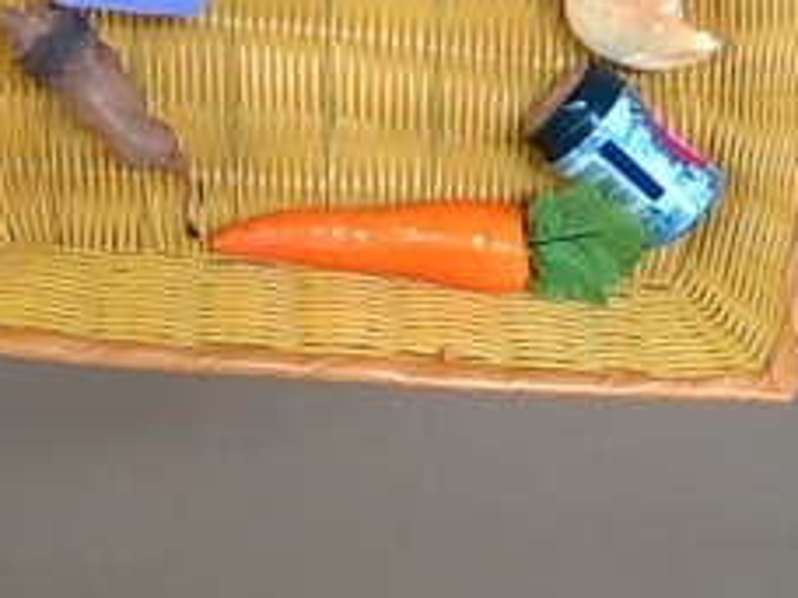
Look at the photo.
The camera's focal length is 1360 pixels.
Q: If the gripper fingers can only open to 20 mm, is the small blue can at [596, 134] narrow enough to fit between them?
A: No
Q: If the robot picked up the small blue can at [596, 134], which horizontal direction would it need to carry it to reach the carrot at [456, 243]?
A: Left
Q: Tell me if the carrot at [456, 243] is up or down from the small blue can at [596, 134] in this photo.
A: Down
